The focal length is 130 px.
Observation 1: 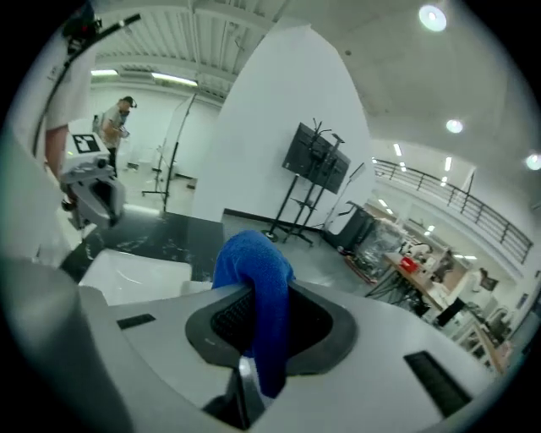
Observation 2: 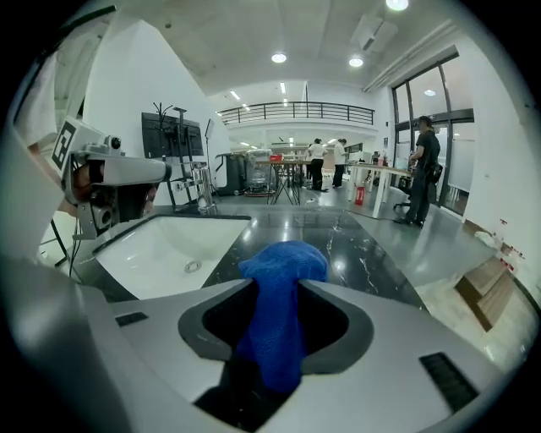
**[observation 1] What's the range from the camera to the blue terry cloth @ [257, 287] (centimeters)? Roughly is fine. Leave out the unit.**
9

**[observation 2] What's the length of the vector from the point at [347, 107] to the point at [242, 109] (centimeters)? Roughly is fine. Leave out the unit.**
480

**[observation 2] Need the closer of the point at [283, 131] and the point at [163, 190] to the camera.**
point at [163, 190]

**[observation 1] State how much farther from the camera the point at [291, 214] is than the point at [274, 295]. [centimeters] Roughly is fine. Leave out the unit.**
235

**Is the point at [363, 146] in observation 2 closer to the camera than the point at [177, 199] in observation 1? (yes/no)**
No

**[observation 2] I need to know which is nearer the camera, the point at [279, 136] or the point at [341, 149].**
point at [341, 149]

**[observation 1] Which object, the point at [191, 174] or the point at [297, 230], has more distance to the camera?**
point at [191, 174]

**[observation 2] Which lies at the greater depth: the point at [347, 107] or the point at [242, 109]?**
point at [242, 109]

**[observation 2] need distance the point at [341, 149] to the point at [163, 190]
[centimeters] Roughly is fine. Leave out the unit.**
450

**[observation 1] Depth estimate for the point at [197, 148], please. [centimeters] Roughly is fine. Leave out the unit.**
334

